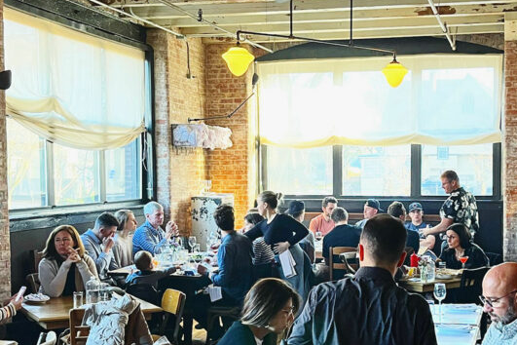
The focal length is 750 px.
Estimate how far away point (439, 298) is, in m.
5.406
